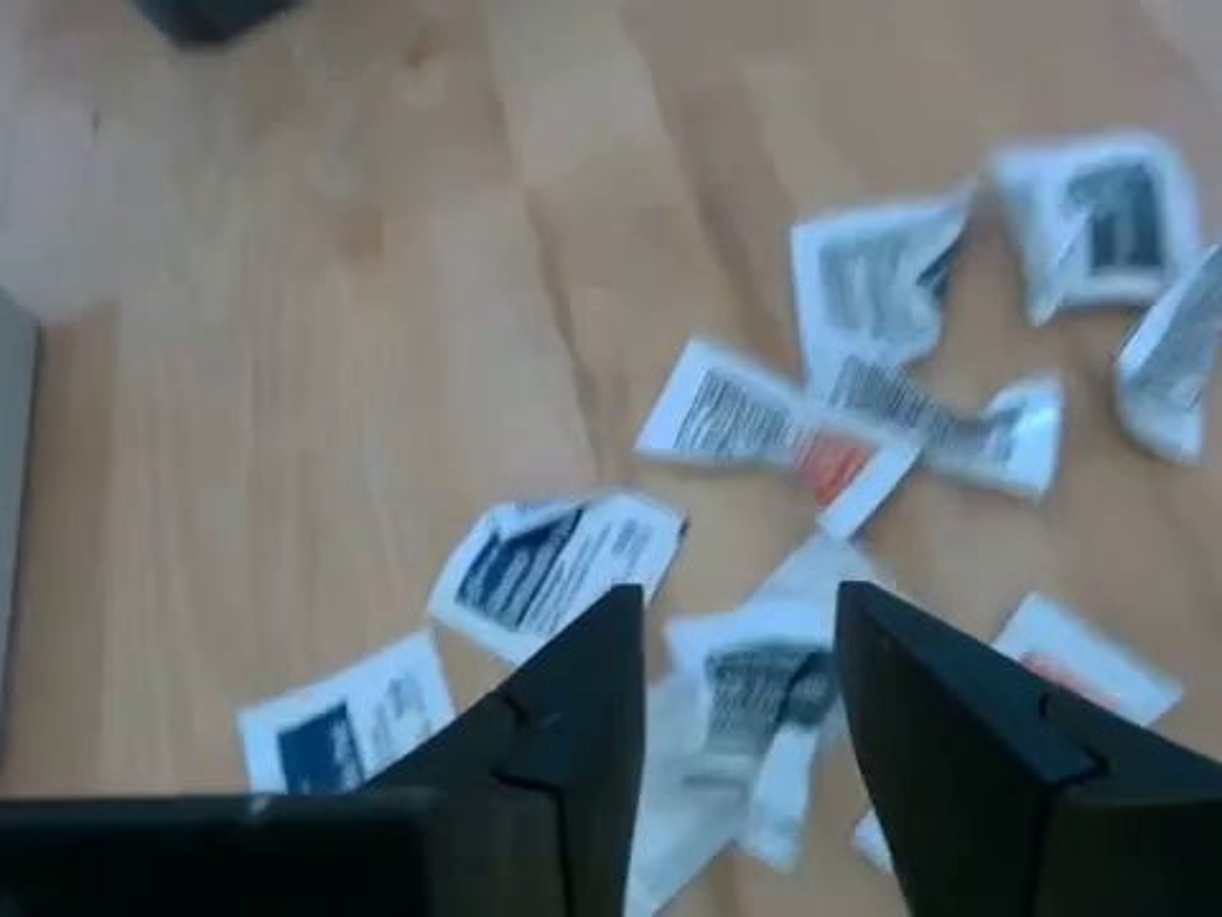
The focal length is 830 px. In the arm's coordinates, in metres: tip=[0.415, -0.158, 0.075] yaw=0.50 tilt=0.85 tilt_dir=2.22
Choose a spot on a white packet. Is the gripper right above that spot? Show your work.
White packet: at (734, 419)
Spot straight below the gripper: (761, 710)
Gap right in the picture: about -0.003 m
Gap up in the picture: about 0.070 m
Picture right, in the arm's axes = (cos(yaw), sin(yaw)) = (cos(0.50), sin(0.50)) = (0.878, 0.479)
Picture up, in the arm's axes = (-sin(yaw), cos(yaw)) = (-0.479, 0.878)
Move = gap right * picture right + gap up * picture up = -0.003 * (0.878, 0.479) + 0.070 * (-0.479, 0.878) = (-0.036, 0.060) m
New position = tip + move = (0.415, -0.158) + (-0.036, 0.060) = (0.379, -0.098) m
Length of the move = sqrt((-0.036)^2 + 0.060^2) = 0.070 m
Lined up (within 0.02 m)? 0.070 >= 0.02, so no
